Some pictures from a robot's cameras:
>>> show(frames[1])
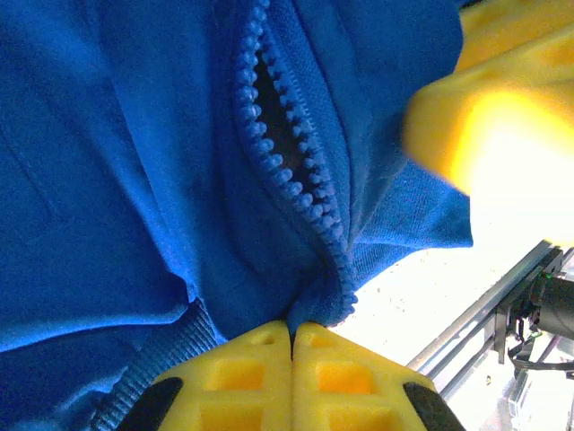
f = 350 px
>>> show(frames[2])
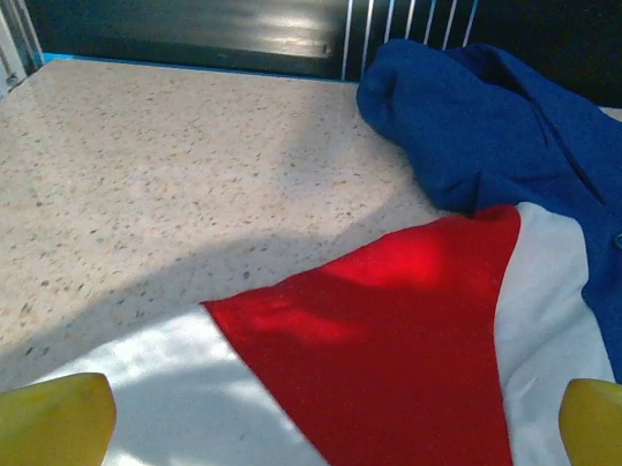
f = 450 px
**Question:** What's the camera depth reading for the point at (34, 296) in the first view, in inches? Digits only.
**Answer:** 3.6

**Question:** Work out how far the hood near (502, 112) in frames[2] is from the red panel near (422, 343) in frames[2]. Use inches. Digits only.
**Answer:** 7.2

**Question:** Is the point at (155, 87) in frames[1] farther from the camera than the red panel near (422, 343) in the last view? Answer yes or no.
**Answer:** no

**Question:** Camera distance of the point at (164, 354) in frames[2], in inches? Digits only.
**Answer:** 6.5

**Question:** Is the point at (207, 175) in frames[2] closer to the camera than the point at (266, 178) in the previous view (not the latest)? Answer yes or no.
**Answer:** no

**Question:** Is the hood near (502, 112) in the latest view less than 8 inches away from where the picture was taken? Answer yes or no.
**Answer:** no

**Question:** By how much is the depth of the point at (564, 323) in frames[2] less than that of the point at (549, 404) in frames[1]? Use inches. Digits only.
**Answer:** 14.5

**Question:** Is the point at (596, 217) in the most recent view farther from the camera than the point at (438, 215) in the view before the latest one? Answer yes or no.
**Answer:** yes

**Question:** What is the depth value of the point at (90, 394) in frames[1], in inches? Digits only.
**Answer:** 4.1

